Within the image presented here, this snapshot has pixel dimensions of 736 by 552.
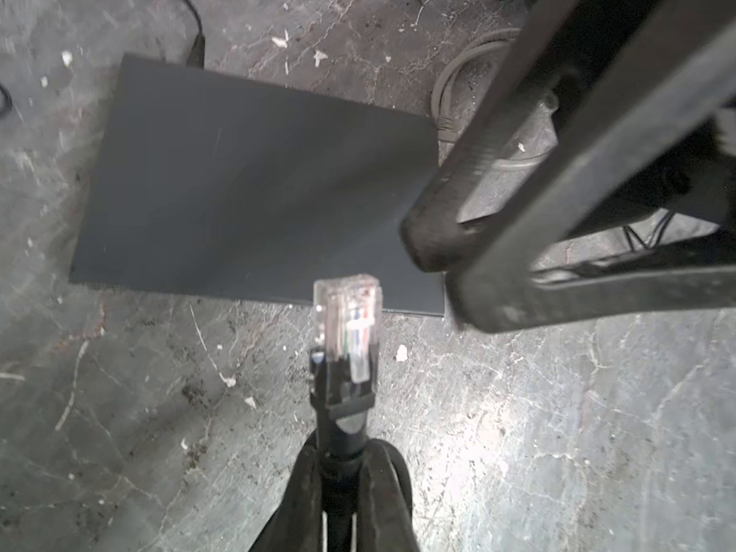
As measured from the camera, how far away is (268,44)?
23.0 centimetres

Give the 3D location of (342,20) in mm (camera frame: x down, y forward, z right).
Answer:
(-154, 252, -17)

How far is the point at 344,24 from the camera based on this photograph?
25.1 cm

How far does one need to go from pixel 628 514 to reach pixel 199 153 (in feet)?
0.904

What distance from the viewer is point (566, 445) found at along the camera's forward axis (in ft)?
0.763

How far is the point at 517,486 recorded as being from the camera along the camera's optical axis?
21.8 cm

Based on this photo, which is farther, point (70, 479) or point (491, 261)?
point (70, 479)

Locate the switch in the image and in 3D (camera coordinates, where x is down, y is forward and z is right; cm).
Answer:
(252,185), at (-3.9, 18.1, -5.3)

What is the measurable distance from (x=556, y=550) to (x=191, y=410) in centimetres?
18.5

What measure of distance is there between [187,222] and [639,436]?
26.3cm

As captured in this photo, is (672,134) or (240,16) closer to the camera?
(672,134)

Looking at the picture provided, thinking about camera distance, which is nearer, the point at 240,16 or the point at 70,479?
the point at 70,479

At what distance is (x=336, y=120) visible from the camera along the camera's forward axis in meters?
0.204

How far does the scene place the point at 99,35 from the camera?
19.8cm

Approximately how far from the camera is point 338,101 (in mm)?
207

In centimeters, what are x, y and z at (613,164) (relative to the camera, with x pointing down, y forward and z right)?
(-1.8, 7.3, 4.2)

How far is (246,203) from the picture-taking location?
0.585 feet

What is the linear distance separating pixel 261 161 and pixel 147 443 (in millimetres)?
122

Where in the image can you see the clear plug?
[348,324]
